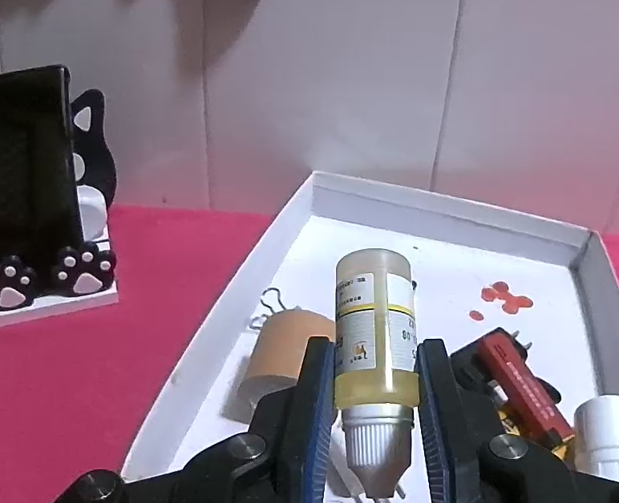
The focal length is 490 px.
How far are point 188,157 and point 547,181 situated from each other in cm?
31.9

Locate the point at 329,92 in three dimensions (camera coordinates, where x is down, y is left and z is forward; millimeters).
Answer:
(-124, -14, 375)

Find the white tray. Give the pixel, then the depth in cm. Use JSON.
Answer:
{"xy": [611, 307], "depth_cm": 30.2}

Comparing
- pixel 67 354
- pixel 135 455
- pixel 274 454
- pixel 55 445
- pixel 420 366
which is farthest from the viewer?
pixel 67 354

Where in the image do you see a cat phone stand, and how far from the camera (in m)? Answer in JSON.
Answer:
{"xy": [45, 195], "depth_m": 0.309}

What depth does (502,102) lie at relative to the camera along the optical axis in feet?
1.226

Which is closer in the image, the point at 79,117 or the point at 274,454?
the point at 274,454

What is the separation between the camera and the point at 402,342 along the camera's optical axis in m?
0.112

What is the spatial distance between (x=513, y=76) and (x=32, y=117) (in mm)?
371

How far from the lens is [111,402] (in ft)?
0.857

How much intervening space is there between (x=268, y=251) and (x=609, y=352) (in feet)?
0.806

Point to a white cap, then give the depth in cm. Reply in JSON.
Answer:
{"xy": [604, 431], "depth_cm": 20.9}

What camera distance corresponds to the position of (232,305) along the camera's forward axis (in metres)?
0.296

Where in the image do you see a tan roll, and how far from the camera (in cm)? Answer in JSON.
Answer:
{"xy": [285, 359], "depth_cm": 23.4}

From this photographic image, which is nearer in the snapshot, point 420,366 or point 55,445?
point 420,366

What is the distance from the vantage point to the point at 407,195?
1.318 feet

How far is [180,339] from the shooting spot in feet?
1.006

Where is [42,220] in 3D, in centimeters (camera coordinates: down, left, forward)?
(-2.0, 18.6, 30.7)

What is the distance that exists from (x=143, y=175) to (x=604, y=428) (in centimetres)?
39.3

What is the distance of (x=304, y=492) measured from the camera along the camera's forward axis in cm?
7.2

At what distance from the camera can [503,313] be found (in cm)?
33.6
